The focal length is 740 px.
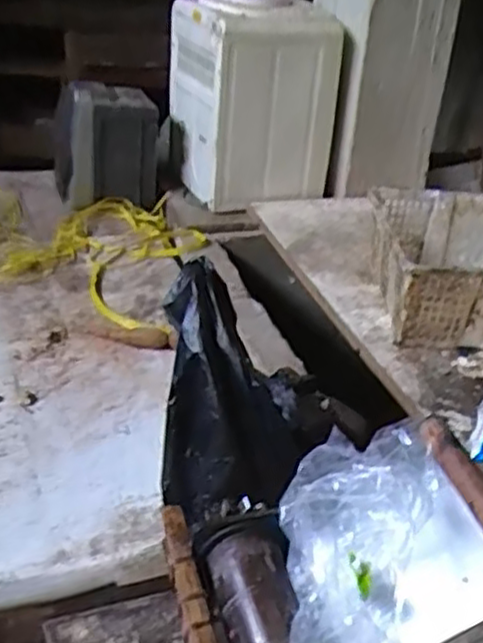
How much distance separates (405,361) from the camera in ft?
3.95

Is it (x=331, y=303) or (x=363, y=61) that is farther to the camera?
(x=363, y=61)

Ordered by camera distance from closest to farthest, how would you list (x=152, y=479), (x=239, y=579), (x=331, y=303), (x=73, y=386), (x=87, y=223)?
(x=239, y=579) → (x=152, y=479) → (x=73, y=386) → (x=331, y=303) → (x=87, y=223)

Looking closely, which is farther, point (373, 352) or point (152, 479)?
point (373, 352)

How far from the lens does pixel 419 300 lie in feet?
3.90

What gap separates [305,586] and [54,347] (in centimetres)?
81.7

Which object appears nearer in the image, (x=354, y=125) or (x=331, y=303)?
(x=331, y=303)

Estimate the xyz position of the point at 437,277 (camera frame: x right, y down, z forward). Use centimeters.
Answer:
(31.4, -7.1, 116.3)

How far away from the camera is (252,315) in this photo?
136.0 cm

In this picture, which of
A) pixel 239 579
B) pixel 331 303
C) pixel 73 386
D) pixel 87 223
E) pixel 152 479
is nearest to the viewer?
pixel 239 579

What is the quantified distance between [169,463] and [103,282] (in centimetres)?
62.7

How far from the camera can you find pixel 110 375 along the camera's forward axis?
1181mm

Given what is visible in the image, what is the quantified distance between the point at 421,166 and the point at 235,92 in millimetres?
534

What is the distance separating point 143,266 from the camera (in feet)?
4.99

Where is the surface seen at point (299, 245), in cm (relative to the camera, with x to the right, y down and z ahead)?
(12.4, -16.2, 156.1)

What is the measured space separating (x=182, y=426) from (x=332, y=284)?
0.69 metres

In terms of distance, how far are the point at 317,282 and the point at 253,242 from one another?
0.849ft

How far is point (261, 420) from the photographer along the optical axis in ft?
2.82

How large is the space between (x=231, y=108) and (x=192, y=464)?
991mm

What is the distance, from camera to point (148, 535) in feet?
2.92

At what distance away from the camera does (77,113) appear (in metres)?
1.64

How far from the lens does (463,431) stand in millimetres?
1044

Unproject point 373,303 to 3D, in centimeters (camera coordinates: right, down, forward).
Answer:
(24.5, -3.4, 135.1)
